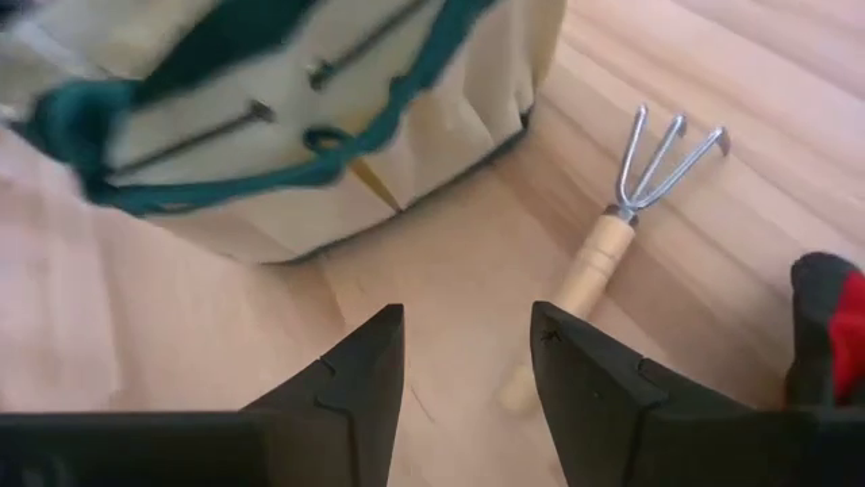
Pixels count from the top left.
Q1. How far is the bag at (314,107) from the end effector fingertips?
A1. 9 cm

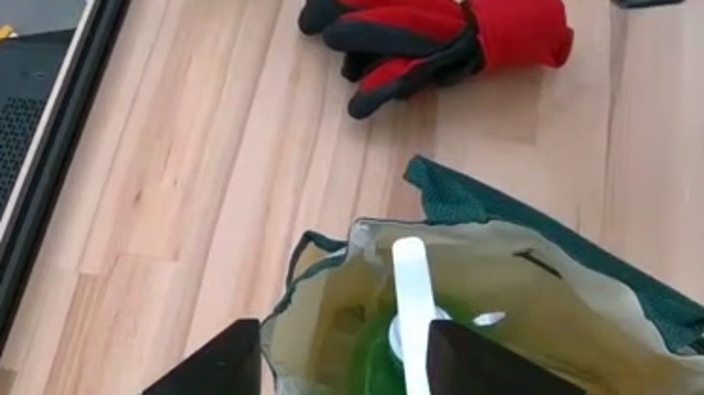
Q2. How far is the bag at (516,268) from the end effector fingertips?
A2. 16 cm

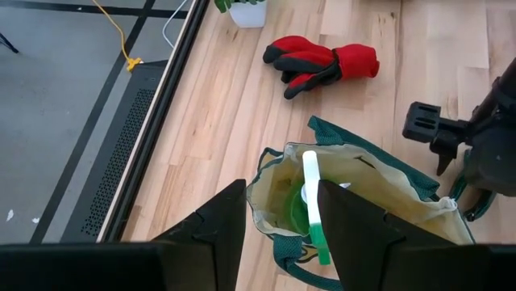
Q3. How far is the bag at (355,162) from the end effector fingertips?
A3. 16 cm

